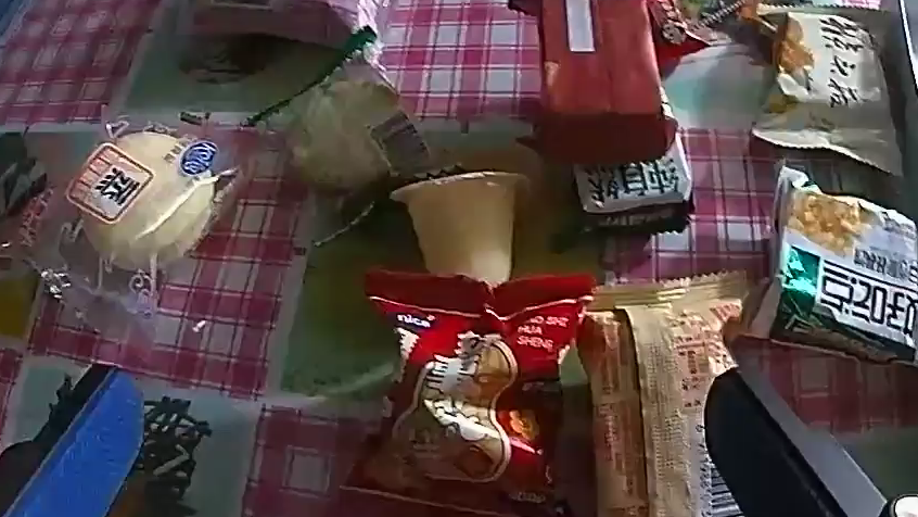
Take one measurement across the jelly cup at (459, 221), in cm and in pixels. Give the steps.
True span ≈ 3.6 cm
Endpoints: (407, 212), (514, 231)
Span in pixels = √((514 - 407)² + (231 - 212)²) = 109 px
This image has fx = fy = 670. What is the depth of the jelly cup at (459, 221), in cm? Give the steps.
Depth = focal length × true span / span in pixels = 670 × 3.6 / 109 = 22.1 cm
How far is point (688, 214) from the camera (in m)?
0.222
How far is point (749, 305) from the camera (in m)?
0.194
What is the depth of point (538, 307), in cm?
19.3
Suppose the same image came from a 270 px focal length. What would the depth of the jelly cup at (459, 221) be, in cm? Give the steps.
Depth = focal length × true span / span in pixels = 270 × 3.6 / 109 = 8.9 cm
